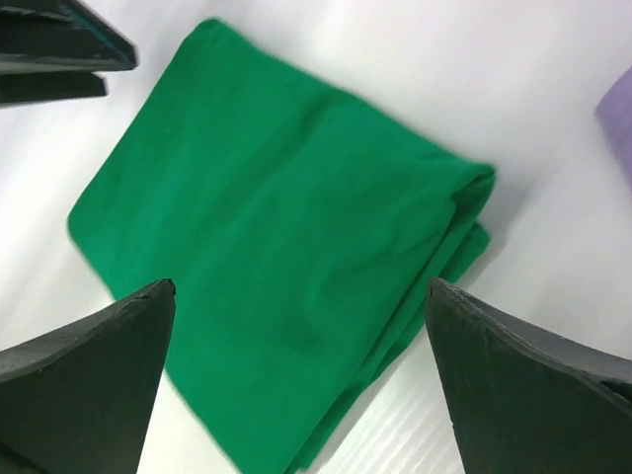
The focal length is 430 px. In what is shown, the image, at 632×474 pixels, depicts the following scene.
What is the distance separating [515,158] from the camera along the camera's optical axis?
22.6cm

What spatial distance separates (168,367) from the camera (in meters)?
0.275

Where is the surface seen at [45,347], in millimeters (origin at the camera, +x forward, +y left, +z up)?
(84, 55, -22)

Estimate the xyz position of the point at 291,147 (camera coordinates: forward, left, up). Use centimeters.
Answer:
(27.3, 1.6, 5.7)

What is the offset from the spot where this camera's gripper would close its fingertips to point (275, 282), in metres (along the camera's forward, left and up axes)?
(0.114, 0.019, -0.011)

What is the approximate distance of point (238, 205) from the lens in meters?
0.281

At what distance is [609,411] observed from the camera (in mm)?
61

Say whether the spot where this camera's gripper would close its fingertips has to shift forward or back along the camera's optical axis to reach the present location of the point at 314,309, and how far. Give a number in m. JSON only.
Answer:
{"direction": "forward", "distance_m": 0.101}

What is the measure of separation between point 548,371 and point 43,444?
0.293 ft

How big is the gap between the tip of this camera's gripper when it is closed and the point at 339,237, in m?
0.104

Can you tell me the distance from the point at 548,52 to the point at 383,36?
98 mm

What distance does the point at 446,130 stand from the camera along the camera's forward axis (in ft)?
0.805

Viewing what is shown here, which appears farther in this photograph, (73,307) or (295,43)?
(73,307)

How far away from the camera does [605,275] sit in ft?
0.650

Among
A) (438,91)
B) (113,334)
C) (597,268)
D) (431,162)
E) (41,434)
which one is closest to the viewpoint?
(41,434)

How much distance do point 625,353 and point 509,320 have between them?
127 millimetres

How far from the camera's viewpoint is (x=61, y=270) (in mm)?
370

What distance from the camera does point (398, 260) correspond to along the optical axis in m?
0.232

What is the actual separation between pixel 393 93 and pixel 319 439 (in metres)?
0.208

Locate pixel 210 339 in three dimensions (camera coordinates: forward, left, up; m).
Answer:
(0.268, 0.067, -0.065)

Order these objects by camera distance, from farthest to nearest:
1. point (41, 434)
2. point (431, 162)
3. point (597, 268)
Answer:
point (431, 162), point (597, 268), point (41, 434)

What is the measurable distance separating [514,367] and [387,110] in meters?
0.206

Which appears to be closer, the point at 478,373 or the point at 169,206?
the point at 478,373

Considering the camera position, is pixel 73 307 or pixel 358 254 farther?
pixel 73 307

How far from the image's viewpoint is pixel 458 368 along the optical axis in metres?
0.119

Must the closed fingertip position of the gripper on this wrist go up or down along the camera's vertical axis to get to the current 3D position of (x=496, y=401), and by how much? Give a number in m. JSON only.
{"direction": "down", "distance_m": 0.019}

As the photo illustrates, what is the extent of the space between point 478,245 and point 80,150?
363 millimetres
